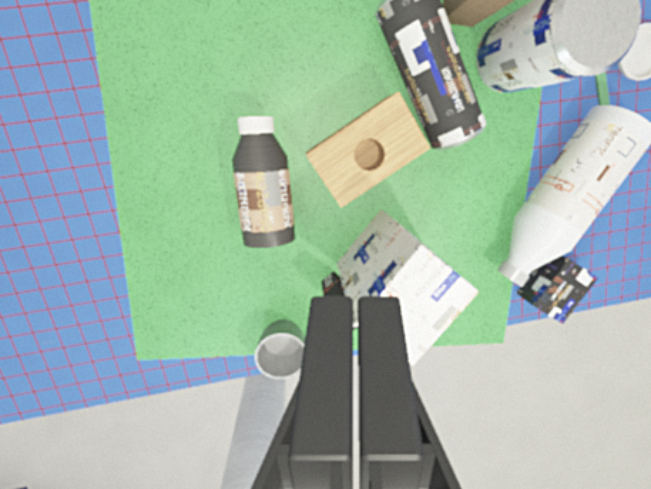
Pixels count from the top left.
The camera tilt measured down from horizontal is 74°.
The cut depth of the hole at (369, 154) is 3 centimetres.
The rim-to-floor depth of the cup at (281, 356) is 3 centimetres.
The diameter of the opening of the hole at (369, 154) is 3 centimetres.
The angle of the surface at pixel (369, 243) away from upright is 0°.
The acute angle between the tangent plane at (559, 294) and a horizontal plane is 0°.
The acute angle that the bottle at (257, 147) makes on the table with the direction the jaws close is 87°.
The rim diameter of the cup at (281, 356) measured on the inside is 5 centimetres.
